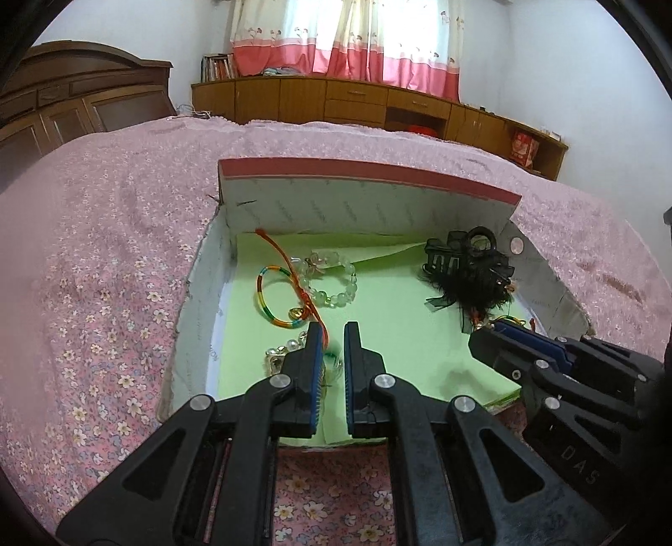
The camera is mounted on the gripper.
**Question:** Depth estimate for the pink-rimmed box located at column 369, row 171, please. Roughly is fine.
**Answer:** 180 mm.

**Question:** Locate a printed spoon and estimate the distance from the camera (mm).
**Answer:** This photo doesn't show any printed spoon.

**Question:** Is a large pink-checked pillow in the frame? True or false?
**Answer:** False.

